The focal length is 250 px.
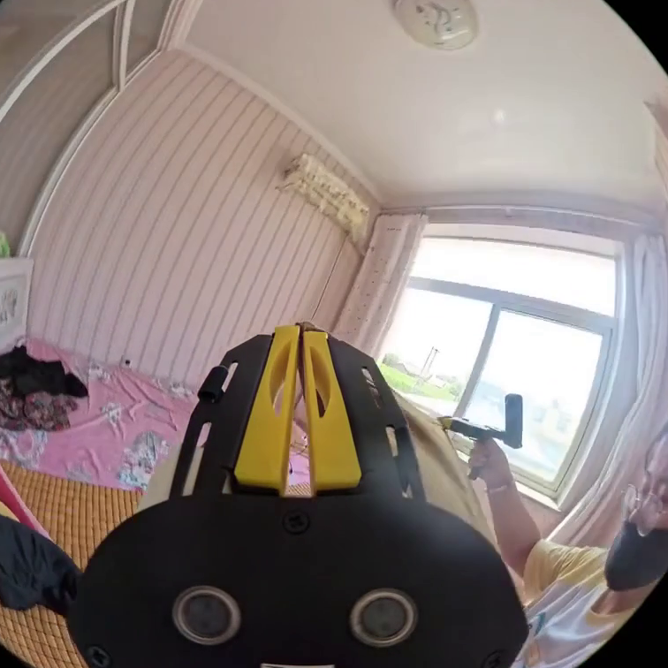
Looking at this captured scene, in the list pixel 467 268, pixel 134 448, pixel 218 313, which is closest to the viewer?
pixel 134 448

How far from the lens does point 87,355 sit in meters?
1.283

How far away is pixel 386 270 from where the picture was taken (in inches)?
104.73

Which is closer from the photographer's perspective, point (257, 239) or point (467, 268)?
point (257, 239)

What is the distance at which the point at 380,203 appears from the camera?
282.9 centimetres

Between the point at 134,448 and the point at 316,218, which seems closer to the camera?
the point at 134,448

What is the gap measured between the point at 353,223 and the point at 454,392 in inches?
77.27

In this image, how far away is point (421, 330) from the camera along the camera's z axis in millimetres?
2544

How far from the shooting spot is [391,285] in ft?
8.566

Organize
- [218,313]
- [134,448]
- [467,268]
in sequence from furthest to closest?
[467,268] → [218,313] → [134,448]

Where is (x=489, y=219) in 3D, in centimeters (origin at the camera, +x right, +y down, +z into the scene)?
(168.7, -118.3, 220.5)

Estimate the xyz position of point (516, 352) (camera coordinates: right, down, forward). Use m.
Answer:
(1.640, 0.170, 1.906)

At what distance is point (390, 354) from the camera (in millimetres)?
2633

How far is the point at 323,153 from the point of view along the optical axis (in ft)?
7.055

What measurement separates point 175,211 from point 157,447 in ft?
5.279

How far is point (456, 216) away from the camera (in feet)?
7.977

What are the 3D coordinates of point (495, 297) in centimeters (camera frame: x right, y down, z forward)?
(161.0, -34.7, 218.5)

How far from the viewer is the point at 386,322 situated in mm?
2539

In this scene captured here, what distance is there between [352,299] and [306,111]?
78.89 inches

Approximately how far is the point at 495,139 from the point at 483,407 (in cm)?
222.5

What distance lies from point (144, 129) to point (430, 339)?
3110 mm

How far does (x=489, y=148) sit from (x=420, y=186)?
96.6cm

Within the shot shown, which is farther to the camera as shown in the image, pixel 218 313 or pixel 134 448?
pixel 218 313
